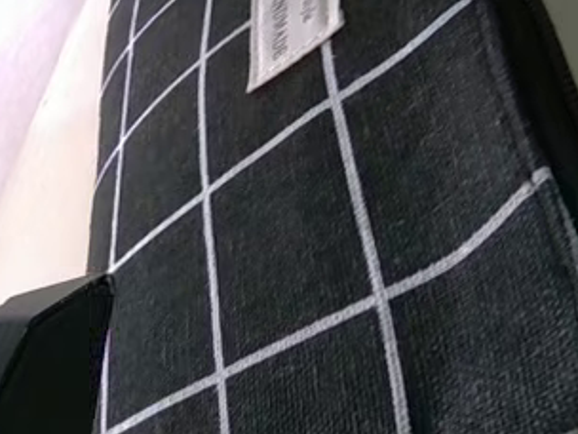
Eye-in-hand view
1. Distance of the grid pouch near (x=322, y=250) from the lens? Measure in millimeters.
132mm
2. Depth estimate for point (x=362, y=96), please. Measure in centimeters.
14.1cm
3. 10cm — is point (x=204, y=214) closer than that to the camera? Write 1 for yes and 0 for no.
0
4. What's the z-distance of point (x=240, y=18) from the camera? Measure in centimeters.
18.4cm
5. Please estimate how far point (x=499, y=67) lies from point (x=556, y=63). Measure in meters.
0.009m
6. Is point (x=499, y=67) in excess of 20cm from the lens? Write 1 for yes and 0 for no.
0
